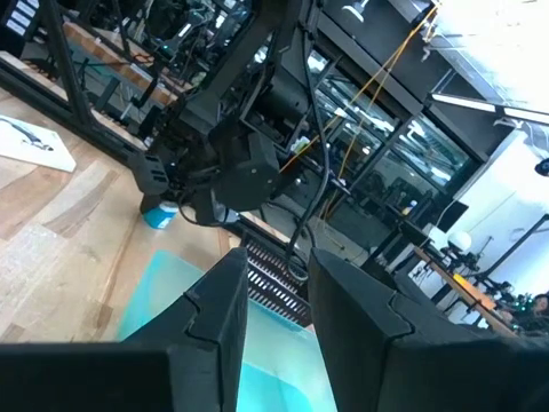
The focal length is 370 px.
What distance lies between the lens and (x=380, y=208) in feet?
15.340

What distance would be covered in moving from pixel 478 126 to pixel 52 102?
4.820 m

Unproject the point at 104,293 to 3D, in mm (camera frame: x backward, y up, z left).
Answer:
(-351, -85, 164)

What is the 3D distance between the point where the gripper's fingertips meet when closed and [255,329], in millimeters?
340

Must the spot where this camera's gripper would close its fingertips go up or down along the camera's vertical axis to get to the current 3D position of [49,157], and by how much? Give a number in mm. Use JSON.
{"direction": "up", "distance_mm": 81}

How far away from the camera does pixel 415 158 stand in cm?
458.1

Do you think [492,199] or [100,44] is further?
[492,199]

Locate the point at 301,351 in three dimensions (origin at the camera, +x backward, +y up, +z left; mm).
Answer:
(-439, -170, -31)

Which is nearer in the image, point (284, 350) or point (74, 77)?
point (284, 350)

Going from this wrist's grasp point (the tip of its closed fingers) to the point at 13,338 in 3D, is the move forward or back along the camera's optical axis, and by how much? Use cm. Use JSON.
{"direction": "forward", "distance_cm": 14.2}

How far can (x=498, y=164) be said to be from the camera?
4554 millimetres

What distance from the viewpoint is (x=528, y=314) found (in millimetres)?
3222

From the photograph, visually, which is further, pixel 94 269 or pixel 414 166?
pixel 414 166

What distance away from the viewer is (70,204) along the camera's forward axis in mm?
431

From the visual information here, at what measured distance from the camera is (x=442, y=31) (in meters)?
4.099

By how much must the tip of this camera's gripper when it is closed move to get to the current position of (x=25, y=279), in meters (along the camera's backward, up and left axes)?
(-0.190, -0.044, 0.212)

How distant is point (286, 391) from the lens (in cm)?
41.5

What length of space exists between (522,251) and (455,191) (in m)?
1.186

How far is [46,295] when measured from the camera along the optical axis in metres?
0.300

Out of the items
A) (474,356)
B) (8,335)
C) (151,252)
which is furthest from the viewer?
(151,252)

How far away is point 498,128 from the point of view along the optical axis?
4.513m

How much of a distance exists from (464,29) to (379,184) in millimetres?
1820

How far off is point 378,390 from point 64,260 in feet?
1.189

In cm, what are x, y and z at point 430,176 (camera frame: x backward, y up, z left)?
(-463.5, 35.2, -187.6)

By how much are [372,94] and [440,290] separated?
7.309ft

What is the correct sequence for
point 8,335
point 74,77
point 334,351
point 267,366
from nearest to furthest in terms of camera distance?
point 334,351, point 8,335, point 267,366, point 74,77

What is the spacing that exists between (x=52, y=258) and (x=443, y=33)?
4.661m
